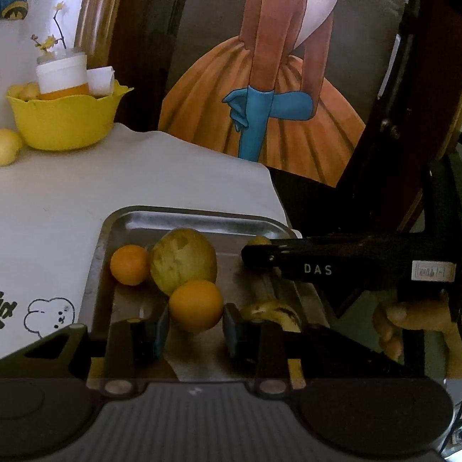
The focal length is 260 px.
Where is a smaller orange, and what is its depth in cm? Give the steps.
Location: (129, 265)
Opposite edges: (129, 244), (129, 285)
Apparent size = 285 - 244 = 41 px
Actual size ≈ 3.3 cm
Depth = focal length × actual size / apparent size = 260 × 3.3 / 41 = 20.9 cm
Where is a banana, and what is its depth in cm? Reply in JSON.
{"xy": [275, 313], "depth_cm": 16.4}
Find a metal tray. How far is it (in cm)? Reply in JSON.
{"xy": [193, 213], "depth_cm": 28.1}
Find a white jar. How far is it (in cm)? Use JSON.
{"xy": [62, 73], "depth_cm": 28.6}
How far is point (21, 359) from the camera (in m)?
0.064
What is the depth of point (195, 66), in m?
0.571
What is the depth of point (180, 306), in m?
0.151
